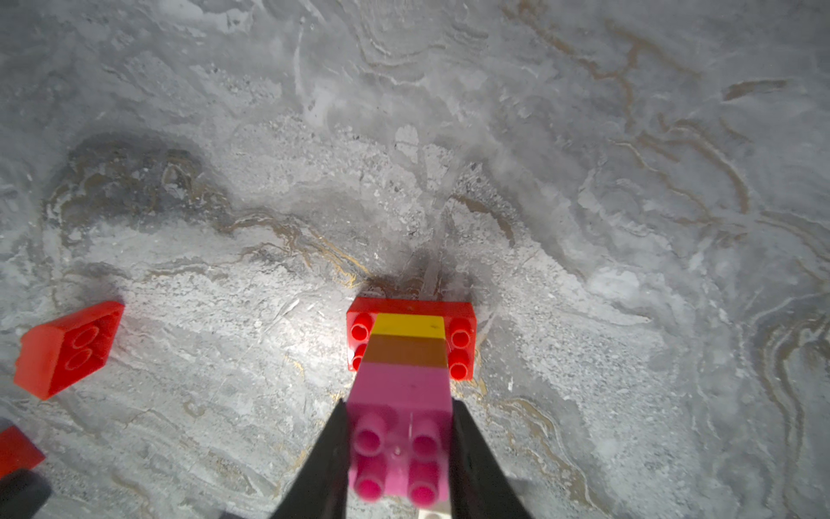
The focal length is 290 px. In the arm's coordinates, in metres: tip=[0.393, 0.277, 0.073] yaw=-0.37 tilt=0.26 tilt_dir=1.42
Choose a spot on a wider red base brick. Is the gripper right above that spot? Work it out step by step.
Wider red base brick: at (408, 307)
Where the gripper would land: (404, 419)
Gap right in the image ≈ -0.001 m
Gap up in the image ≈ 0.014 m
Image right, in the arm's axes = (cos(yaw), sin(yaw)) = (cos(-0.37), sin(-0.37)) = (0.932, -0.362)
Image up, in the arm's axes = (-sin(yaw), cos(yaw)) = (0.362, 0.932)
Move = gap right × image right + gap up × image up = -0.001 × (0.932, -0.362) + 0.014 × (0.362, 0.932) = (0.004, 0.013) m
Goal = tip + move = (0.393, 0.277) + (0.004, 0.013) = (0.397, 0.290) m
Distance to move = √(0.004² + 0.013²) = 0.014 m
Lined up (within 0.02 m)? 0.014 < 0.02, so yes
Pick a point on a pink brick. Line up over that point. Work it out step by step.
Pink brick: at (399, 386)
Where the gripper would land: (404, 419)
Gap right in the image ≈ -0.001 m
Gap up in the image ≈ 0.011 m
Image right, in the arm's axes = (cos(yaw), sin(yaw)) = (cos(-0.37), sin(-0.37)) = (0.932, -0.362)
Image up, in the arm's axes = (-sin(yaw), cos(yaw)) = (0.362, 0.932)
Move = gap right × image right + gap up × image up = -0.001 × (0.932, -0.362) + 0.011 × (0.362, 0.932) = (0.003, 0.011) m
Goal = tip + move = (0.393, 0.277) + (0.003, 0.011) = (0.396, 0.288) m
Distance to move = √(0.003² + 0.011²) = 0.011 m
Already lined up (within 0.02 m)? 0.011 < 0.02, so yes
